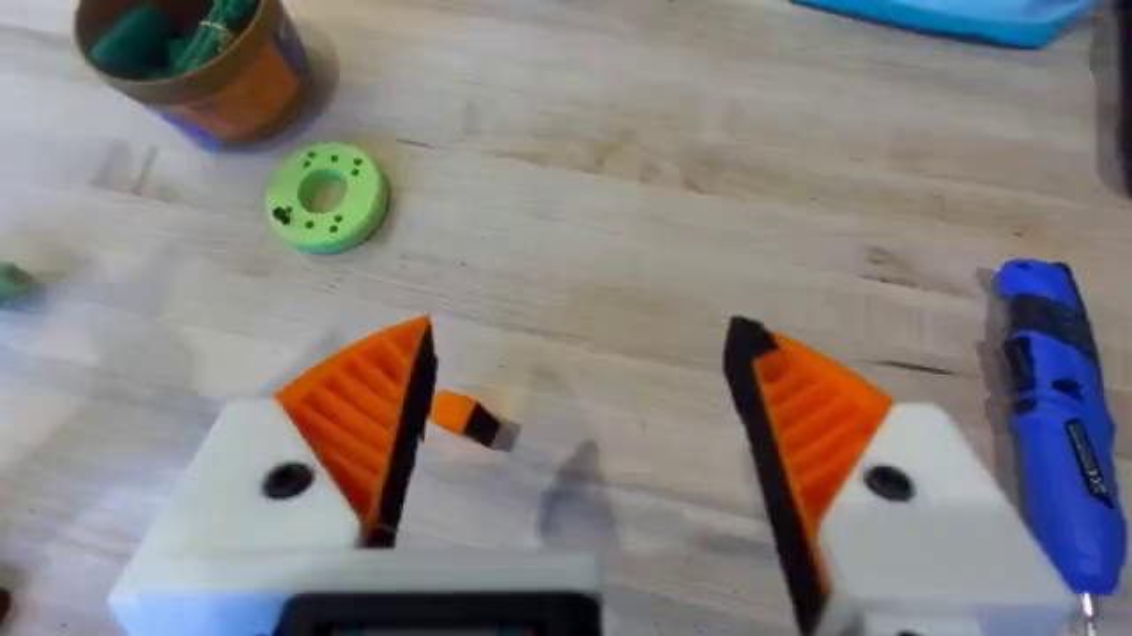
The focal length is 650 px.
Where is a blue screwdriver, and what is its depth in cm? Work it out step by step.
Location: (1058, 424)
Opposite edges: (1028, 260), (1090, 594)
Span in the image = √((1090 − 1028)² + (594 − 260)²) = 340 px
Actual span ≈ 20.1 cm
Distance = focal length × actual span ÷ span in the image = 650 × 20.1 ÷ 340 = 38.4 cm
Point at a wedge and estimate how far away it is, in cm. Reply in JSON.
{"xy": [464, 419], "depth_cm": 36.5}
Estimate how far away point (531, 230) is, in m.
0.488
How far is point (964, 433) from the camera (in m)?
0.423
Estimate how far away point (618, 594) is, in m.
0.404
